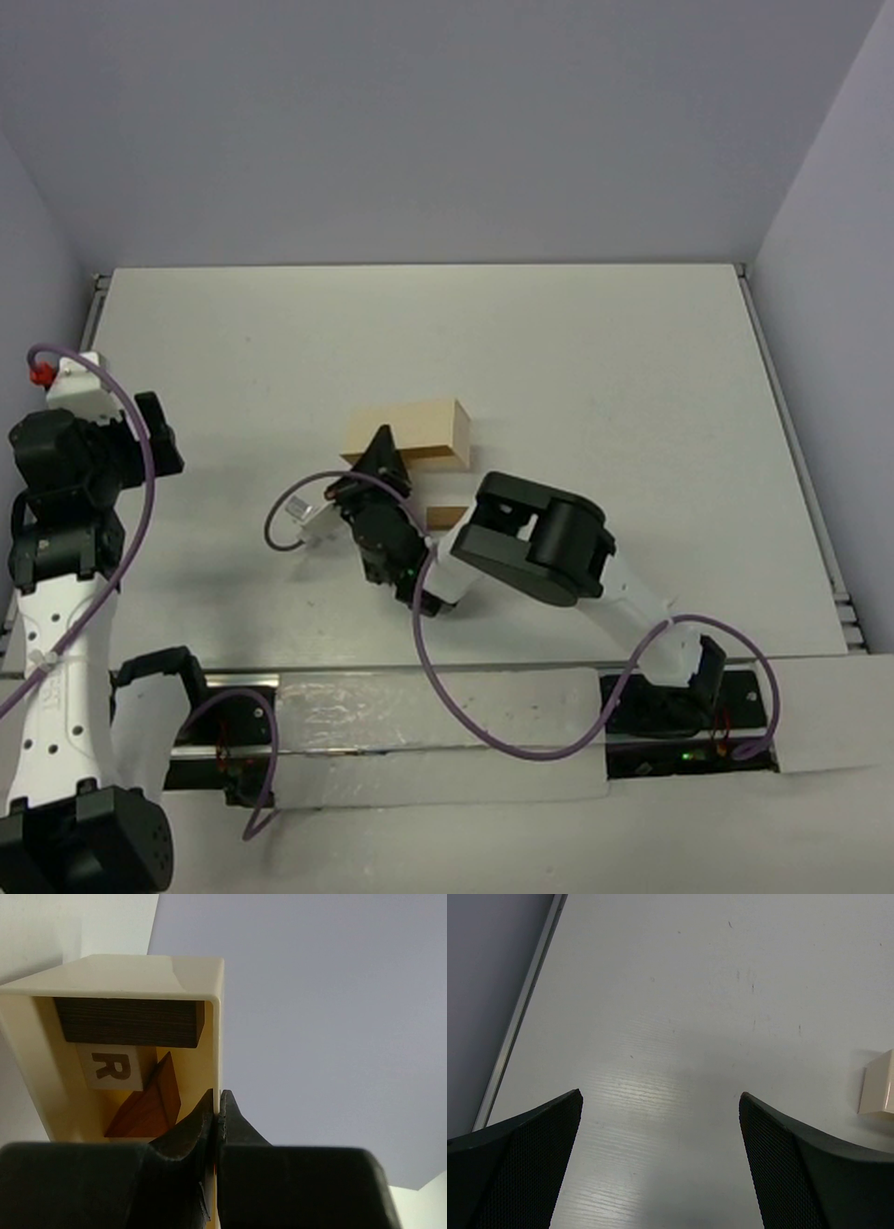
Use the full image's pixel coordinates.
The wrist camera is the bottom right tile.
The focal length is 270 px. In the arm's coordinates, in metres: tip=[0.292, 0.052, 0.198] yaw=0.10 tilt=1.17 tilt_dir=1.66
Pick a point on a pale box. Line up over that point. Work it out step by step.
Pale box: pixel (880, 1093)
Where the gripper would land: (657, 1122)
Offset right in the picture ~ 0.268 m
Offset up in the picture ~ 0.037 m
Picture right, in the arm's axes = (cos(yaw), sin(yaw)) = (cos(0.10), sin(0.10)) = (0.995, 0.100)
Picture up, in the arm's axes = (-sin(yaw), cos(yaw)) = (-0.100, 0.995)
Move = offset right * picture right + offset up * picture up = 0.268 * (0.995, 0.100) + 0.037 * (-0.100, 0.995) = (0.263, 0.064) m
New position = tip + move = (0.292, 0.052) + (0.263, 0.064) = (0.555, 0.116) m
Distance to move = sqrt(0.263**2 + 0.064**2) = 0.271 m
Lined up before the move (within 0.02 m)? 0.271 >= 0.02, so no
